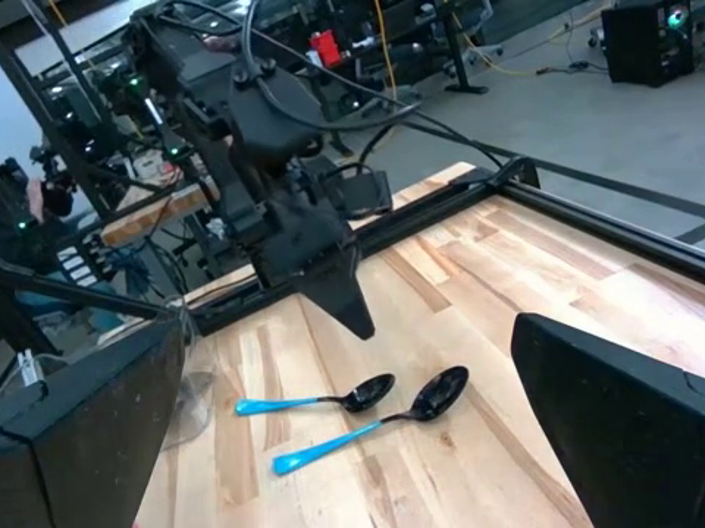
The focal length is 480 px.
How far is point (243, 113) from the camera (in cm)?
34.2
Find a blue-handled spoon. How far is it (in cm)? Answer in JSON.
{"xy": [442, 389], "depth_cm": 43.4}
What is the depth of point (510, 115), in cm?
384.5
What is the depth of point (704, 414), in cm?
6.2
